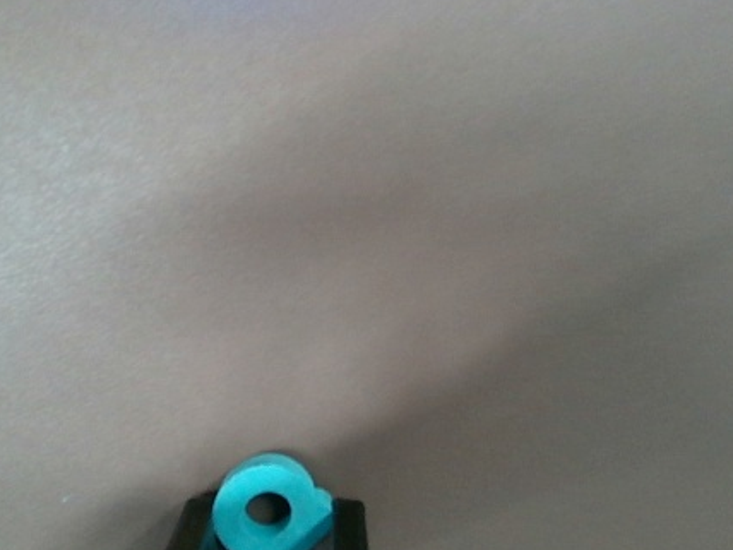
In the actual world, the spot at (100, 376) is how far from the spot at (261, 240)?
4.9 centimetres
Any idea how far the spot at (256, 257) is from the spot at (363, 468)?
5.6 centimetres
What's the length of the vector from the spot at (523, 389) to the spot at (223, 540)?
7.8 centimetres
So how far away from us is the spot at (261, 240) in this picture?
14.9 centimetres
